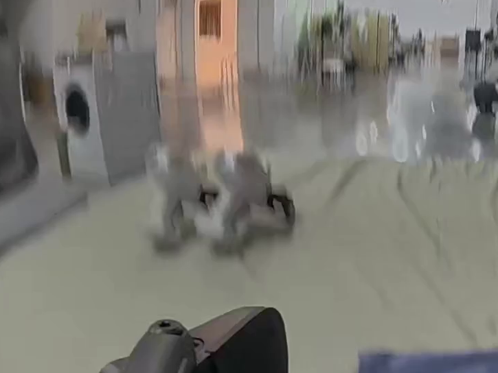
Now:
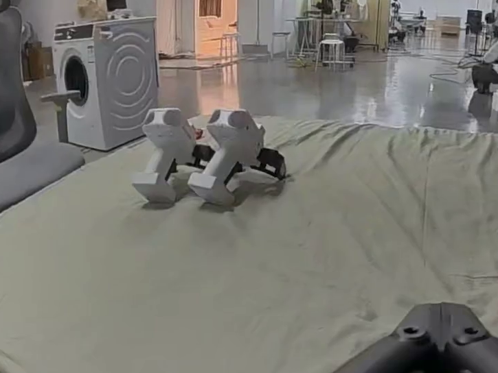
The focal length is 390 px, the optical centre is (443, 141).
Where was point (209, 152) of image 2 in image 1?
[214, 194]
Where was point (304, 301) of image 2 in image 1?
[322, 353]
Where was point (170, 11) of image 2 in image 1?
[170, 37]
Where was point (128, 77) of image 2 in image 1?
[130, 108]
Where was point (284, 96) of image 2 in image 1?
[286, 121]
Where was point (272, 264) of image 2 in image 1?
[286, 312]
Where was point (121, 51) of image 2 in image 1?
[122, 82]
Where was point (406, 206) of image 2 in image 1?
[420, 244]
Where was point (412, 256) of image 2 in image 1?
[430, 299]
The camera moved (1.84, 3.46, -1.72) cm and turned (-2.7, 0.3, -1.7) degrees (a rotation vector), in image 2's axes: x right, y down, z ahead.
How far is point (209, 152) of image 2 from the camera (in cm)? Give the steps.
In image 1: (214, 194)
Lens distortion: too large to triangulate
Depth by eye: about 76.2 cm
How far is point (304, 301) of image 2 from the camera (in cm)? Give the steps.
In image 1: (322, 353)
Lens distortion: too large to triangulate
Depth by eye: about 46.0 cm
